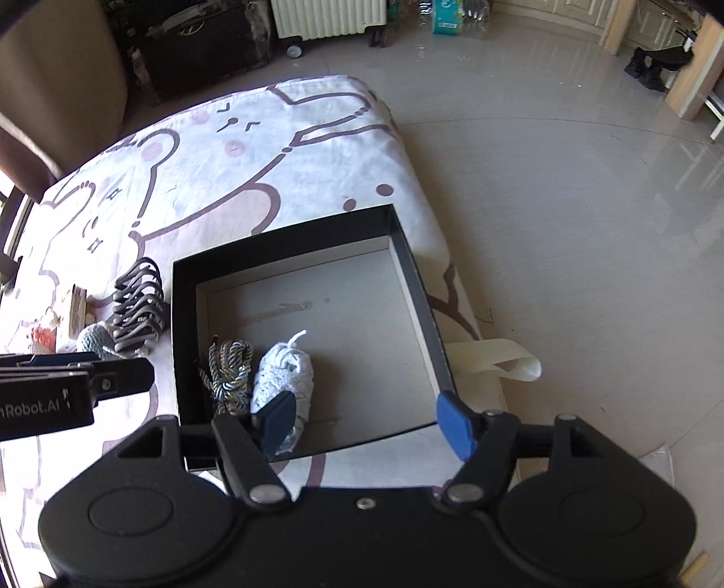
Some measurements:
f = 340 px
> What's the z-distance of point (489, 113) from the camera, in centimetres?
68.5
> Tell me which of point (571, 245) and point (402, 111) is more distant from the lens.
point (402, 111)
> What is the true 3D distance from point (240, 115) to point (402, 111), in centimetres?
40.5
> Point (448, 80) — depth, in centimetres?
75.1
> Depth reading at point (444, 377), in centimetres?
23.2
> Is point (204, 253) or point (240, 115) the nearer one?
point (204, 253)
